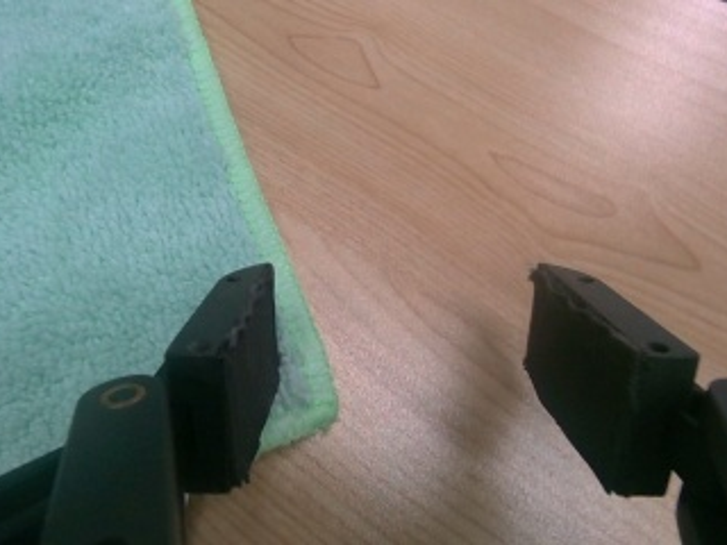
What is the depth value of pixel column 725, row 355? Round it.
12 cm.

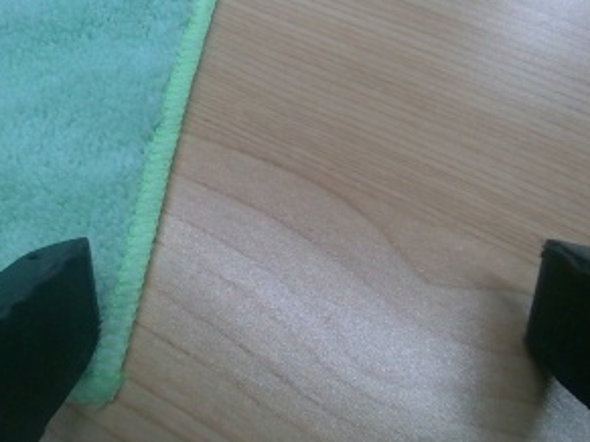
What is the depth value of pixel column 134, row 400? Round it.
9 cm.

